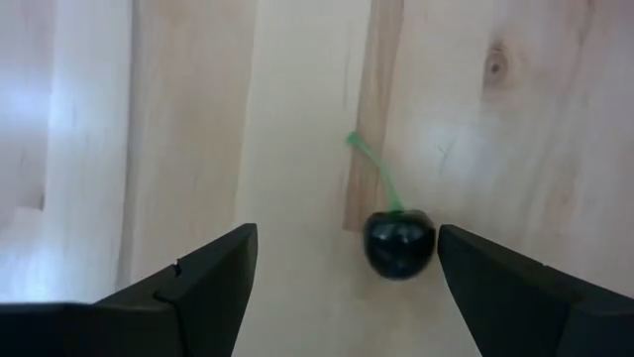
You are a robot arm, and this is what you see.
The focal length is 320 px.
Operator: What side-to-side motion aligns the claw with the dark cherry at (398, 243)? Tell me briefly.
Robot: About 1.7 cm right.
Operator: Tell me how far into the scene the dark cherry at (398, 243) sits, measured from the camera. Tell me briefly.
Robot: The dark cherry at (398, 243) sits about 10.9 cm away.
